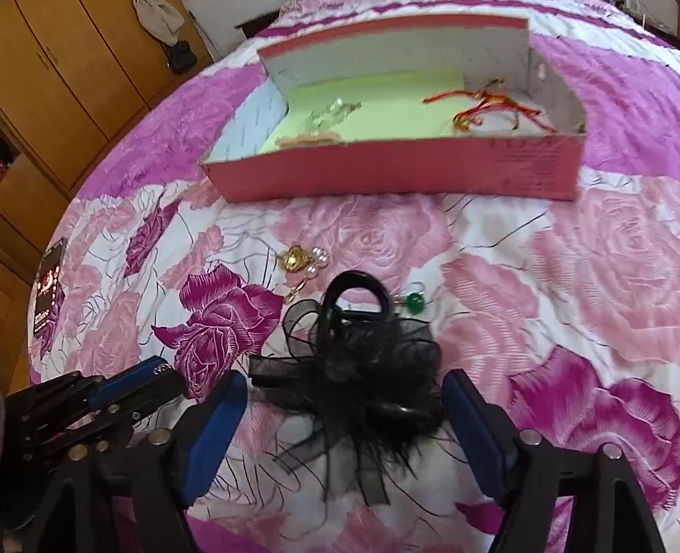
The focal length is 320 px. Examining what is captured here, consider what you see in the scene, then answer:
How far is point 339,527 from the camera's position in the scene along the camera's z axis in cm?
10.3

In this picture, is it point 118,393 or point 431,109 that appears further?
point 431,109

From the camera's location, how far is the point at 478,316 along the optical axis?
0.139m

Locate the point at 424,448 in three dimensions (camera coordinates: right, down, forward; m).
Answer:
(0.034, 0.069, 0.110)

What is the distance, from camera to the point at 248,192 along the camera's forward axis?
0.772 ft

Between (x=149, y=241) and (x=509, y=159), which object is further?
(x=149, y=241)

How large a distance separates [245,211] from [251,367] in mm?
144

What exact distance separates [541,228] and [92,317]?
37.3cm

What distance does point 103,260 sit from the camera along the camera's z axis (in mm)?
273

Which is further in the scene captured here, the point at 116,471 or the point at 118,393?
the point at 118,393

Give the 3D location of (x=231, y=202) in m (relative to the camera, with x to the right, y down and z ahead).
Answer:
(-0.091, -0.062, 0.250)

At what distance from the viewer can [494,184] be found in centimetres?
17.3

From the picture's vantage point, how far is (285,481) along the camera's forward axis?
0.119 m

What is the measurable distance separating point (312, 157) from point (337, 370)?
13.6 centimetres

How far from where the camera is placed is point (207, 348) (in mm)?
170

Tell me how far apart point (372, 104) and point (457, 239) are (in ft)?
0.617

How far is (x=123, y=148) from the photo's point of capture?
455 mm

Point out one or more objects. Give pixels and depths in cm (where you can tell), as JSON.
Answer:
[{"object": "phone", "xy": [48, 289]}, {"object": "green bead", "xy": [415, 302], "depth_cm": 15.7}, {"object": "red cord bracelet", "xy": [490, 106]}, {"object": "black feathered hair clip", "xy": [357, 376], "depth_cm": 10.9}]
